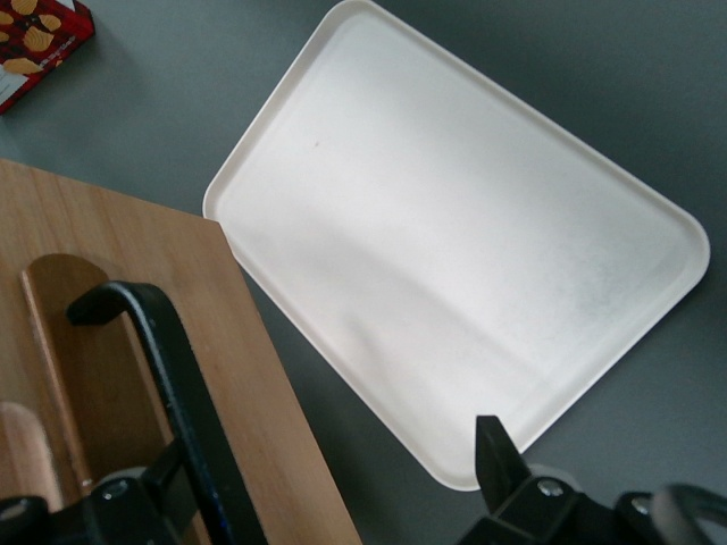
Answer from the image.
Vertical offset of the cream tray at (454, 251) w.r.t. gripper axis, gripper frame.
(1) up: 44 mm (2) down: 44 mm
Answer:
1
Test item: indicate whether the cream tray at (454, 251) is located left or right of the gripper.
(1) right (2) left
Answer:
1
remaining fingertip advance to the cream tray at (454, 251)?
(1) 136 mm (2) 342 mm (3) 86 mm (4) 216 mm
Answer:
4
